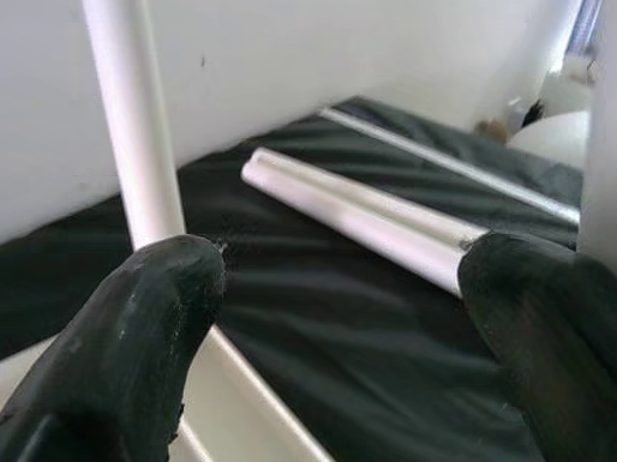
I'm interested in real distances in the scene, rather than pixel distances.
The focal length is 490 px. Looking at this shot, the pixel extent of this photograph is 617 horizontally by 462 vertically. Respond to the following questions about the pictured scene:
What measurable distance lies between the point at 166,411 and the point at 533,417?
2.22 inches

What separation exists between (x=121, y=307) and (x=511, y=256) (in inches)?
2.53

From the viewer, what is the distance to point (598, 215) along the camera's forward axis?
8.4 centimetres

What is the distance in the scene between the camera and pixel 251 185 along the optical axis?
23.34 inches

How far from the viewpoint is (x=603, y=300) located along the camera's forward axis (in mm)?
67

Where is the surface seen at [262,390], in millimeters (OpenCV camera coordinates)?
(-30, 104, 316)

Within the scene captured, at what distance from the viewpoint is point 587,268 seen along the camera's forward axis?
74 mm

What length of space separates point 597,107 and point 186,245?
74 millimetres

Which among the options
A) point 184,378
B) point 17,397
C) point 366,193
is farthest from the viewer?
point 366,193

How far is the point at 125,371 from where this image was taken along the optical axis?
6.0cm

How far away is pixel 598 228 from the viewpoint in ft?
0.274

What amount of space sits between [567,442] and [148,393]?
2.30 inches

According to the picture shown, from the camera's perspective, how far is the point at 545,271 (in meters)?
0.076

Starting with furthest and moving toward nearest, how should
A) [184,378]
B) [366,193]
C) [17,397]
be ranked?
[366,193]
[184,378]
[17,397]

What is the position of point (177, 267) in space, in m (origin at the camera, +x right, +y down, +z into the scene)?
(-0.021, 0.006, 0.079)

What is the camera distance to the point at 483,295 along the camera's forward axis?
0.093 meters

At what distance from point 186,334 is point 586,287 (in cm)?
6.0

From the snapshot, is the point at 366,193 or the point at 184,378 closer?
the point at 184,378

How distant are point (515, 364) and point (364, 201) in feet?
1.425

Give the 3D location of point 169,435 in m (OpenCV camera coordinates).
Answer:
(-0.021, 0.031, 0.074)

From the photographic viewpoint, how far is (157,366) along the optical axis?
6.7 cm
